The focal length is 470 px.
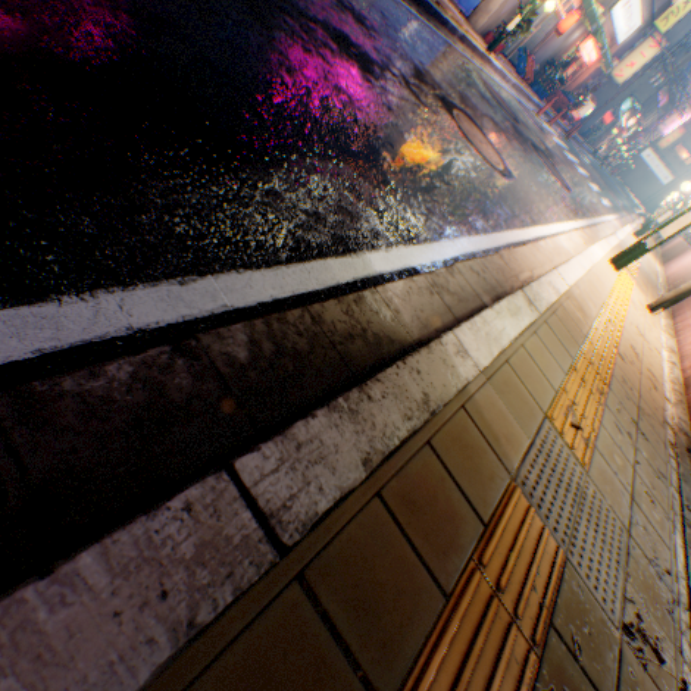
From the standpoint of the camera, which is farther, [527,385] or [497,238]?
[497,238]

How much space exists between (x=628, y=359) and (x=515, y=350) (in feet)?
8.49

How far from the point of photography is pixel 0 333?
3.44 ft

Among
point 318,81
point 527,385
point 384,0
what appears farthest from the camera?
point 384,0

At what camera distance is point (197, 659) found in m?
0.76

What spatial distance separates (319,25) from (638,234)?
14.8 meters

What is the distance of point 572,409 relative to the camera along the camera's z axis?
2.60m

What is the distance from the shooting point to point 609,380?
3.53 meters

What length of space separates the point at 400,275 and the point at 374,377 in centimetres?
118

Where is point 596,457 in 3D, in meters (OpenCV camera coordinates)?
(1.33, 0.60, 2.48)

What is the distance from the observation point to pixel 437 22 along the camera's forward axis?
10963 mm

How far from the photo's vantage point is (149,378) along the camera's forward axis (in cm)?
121

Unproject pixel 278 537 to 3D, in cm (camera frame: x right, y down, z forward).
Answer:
(-14, 41, 98)

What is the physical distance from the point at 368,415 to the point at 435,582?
19.0 inches

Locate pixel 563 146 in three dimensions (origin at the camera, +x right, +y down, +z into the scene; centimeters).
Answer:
(919, -835, 1997)

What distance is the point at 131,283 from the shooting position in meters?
1.36

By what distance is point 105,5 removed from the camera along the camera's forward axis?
6.74 feet

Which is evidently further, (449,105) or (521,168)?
(521,168)

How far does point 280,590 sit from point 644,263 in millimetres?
14307

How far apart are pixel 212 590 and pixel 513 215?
5487 millimetres

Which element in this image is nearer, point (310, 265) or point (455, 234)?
point (310, 265)

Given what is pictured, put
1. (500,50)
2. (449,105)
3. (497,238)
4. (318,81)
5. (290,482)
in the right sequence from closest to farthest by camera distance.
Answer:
(290,482) < (318,81) < (497,238) < (449,105) < (500,50)

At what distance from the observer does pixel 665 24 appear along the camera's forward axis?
82.4 ft
